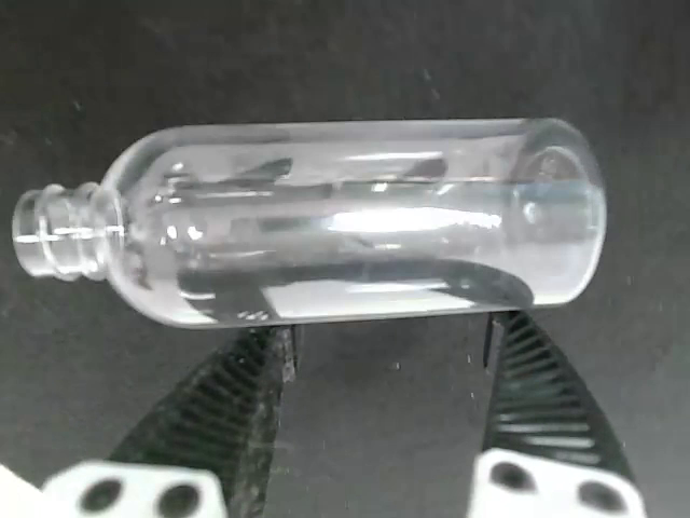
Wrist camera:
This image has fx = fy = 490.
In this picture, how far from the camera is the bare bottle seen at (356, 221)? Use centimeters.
About 12 cm
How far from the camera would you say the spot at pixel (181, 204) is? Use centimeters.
About 12 cm
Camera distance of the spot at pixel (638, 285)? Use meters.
About 0.17 m
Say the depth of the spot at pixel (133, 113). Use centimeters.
About 10 cm
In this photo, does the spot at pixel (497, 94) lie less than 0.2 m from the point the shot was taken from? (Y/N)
Y
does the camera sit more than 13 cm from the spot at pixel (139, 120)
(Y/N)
N
